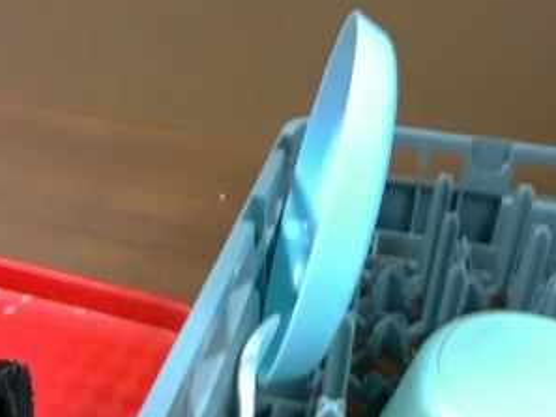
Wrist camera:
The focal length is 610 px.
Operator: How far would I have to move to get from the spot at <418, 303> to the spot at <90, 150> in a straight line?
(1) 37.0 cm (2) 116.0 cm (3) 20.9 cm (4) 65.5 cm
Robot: (1)
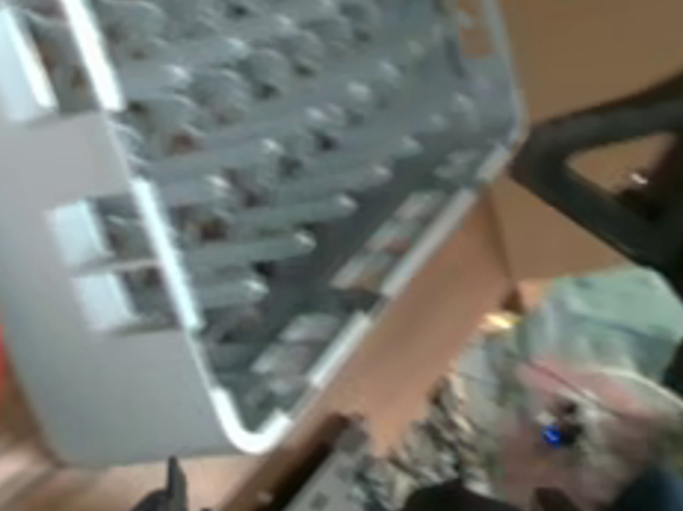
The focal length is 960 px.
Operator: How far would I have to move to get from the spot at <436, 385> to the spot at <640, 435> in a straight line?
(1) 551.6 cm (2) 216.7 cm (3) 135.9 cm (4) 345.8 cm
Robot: (2)
